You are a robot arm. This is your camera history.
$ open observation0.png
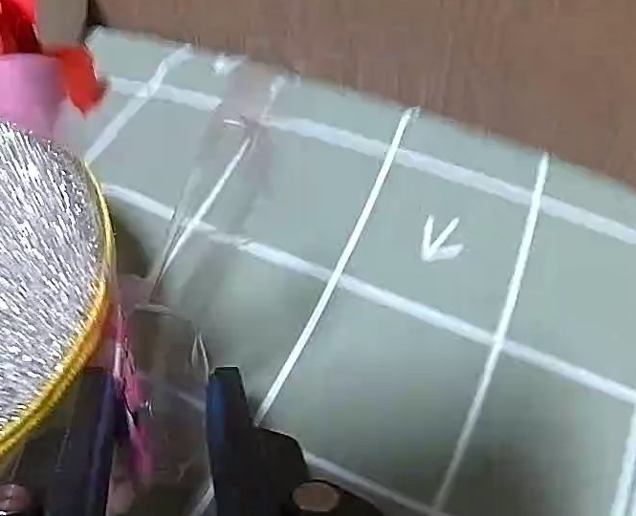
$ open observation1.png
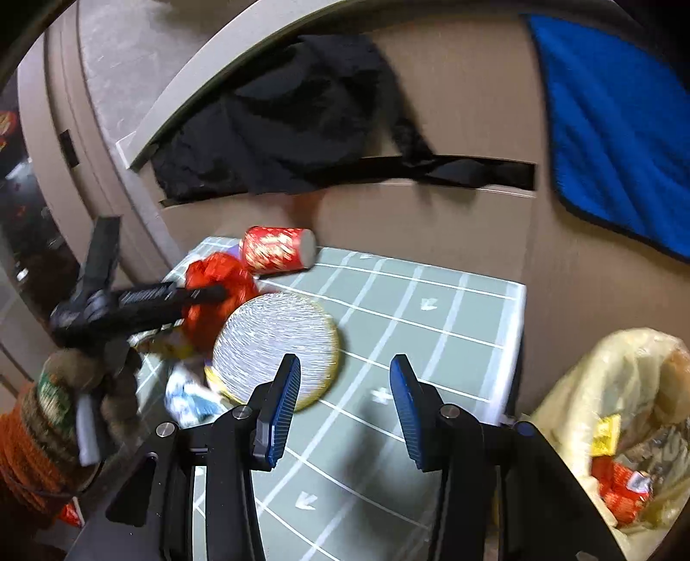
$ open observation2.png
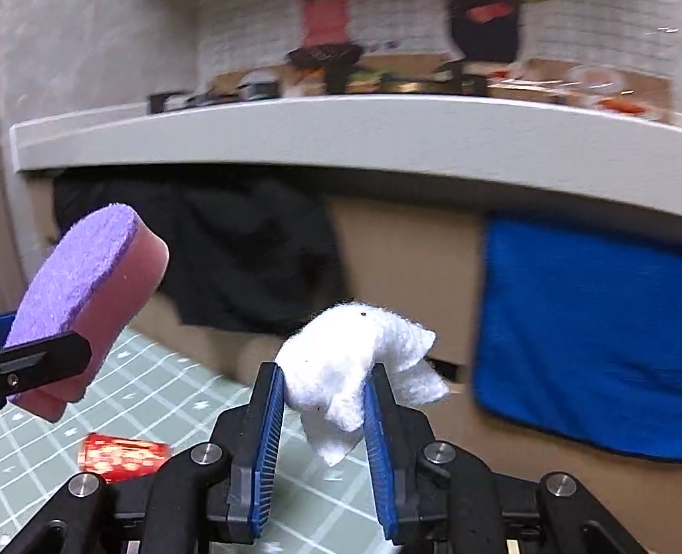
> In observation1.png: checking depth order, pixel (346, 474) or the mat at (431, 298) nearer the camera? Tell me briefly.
Going with pixel (346, 474).
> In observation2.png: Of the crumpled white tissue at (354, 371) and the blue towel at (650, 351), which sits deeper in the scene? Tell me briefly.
the blue towel
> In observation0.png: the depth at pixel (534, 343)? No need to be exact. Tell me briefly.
About 15 cm.
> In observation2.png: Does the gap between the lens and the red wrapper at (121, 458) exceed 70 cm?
no
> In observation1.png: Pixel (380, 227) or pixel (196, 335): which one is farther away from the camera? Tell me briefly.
Probably pixel (380, 227).
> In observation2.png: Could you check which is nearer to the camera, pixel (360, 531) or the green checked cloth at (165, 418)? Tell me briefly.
It looks like pixel (360, 531) is nearer.
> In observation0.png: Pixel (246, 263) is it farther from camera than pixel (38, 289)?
yes
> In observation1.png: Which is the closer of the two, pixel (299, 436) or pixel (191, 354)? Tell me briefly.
It looks like pixel (299, 436) is nearer.
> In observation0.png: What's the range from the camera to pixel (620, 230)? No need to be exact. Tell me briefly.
About 17 cm.
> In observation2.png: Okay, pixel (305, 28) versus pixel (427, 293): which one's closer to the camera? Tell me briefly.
Pixel (427, 293) is in front.
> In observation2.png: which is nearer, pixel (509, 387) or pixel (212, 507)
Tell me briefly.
Pixel (212, 507) is closest.
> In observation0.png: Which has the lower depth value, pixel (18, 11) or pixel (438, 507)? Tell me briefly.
Should be pixel (438, 507).
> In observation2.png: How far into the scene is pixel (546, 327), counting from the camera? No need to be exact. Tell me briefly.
Pixel (546, 327) sits about 27 cm away.
